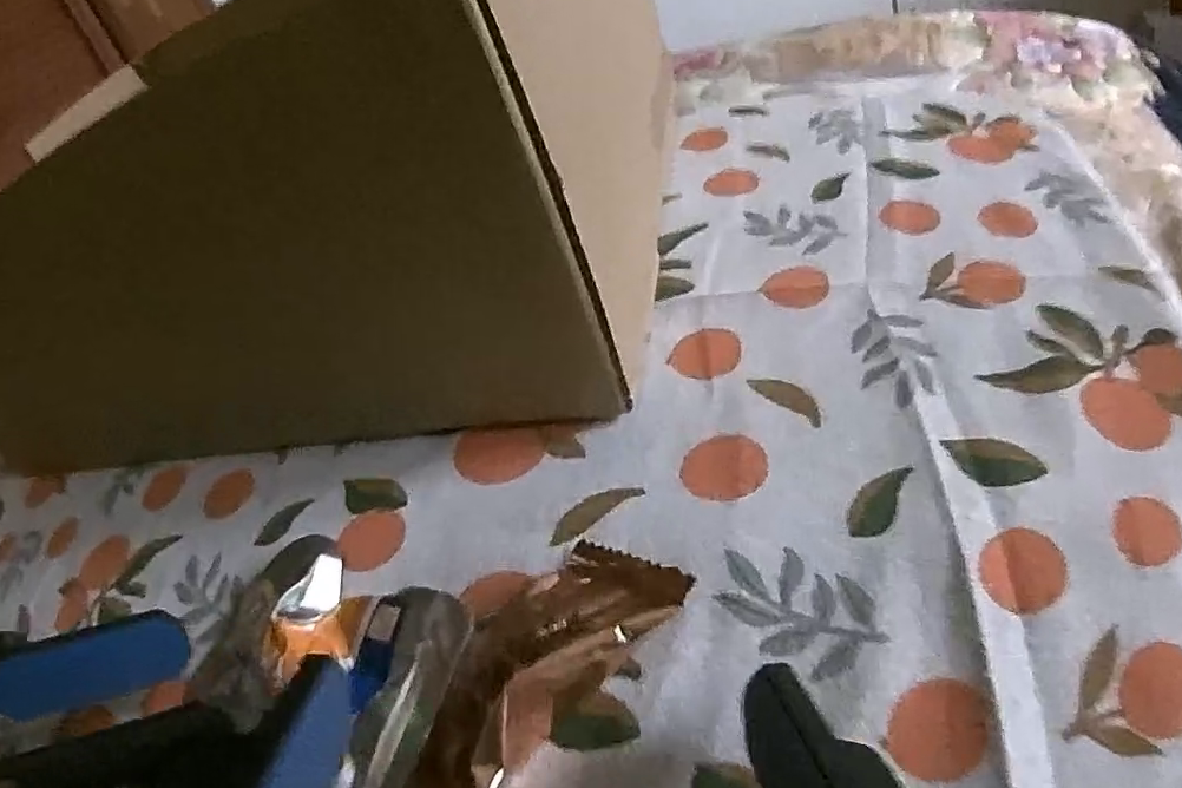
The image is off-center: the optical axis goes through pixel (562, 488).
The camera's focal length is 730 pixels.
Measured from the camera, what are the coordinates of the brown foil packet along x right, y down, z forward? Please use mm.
(4, 33, 142)
